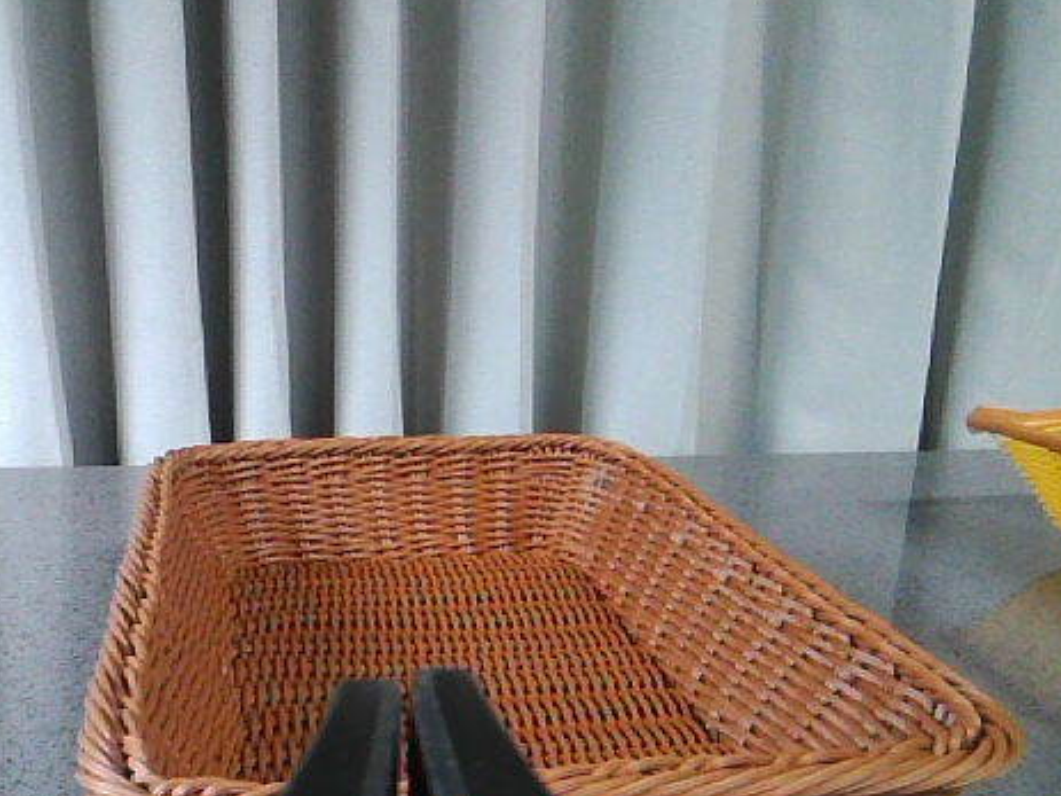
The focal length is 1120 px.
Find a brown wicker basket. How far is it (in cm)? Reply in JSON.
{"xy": [537, 659], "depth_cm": 45.5}
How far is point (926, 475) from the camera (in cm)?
77.7
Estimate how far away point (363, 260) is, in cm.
73.6
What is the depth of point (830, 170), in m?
0.766
